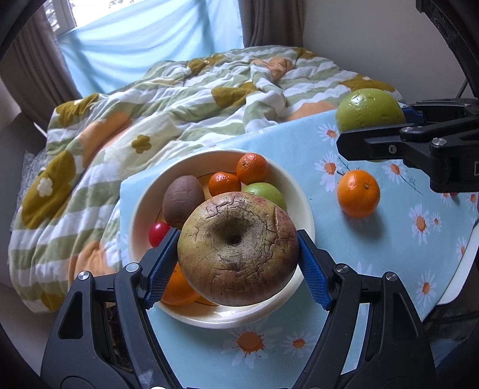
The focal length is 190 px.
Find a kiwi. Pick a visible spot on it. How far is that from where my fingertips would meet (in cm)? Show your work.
Where the fingertips would meet: at (237, 231), depth ~ 13.1 cm
Kiwi: at (183, 200), depth ~ 18.8 cm
Forward = object depth - fingertip depth = 18.8 - 13.1 = 5.7 cm
Right of the fingertips ~ -5.7 cm
Down from the fingertips ~ -1.6 cm
Total distance = sqrt(forward**2 + right**2 + down**2) = sqrt(5.7**2 + (-5.7)**2 + (-1.6)**2) = 8.2 cm
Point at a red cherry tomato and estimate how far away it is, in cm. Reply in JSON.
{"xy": [158, 233], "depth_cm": 18.0}
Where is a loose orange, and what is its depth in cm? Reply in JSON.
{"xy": [358, 193], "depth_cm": 17.1}
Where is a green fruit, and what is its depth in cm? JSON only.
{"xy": [266, 191], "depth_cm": 17.2}
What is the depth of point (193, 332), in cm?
14.7
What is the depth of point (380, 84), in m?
0.502
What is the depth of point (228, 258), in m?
0.084
